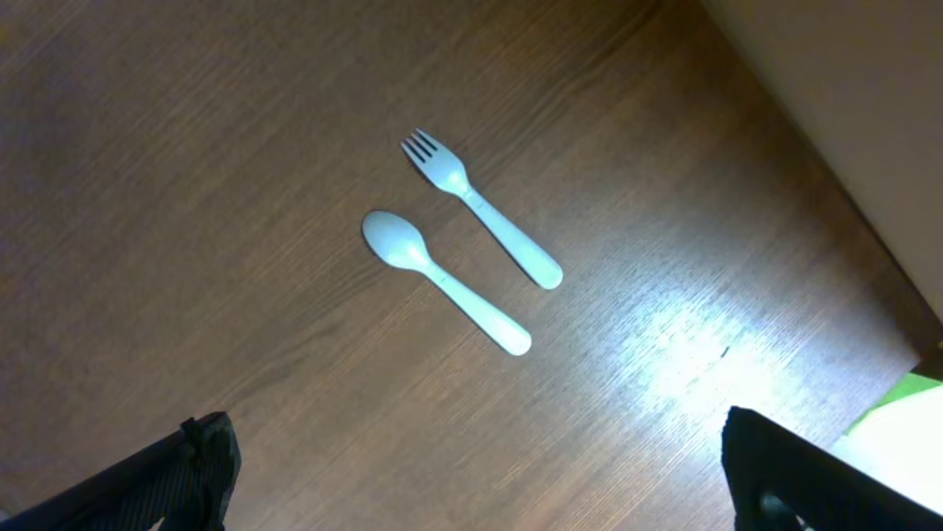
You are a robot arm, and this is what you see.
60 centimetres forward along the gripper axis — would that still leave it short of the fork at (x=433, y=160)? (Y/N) N
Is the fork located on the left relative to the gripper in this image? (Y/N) Y
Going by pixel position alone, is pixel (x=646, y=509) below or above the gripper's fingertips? below
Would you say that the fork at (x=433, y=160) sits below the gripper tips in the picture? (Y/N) N
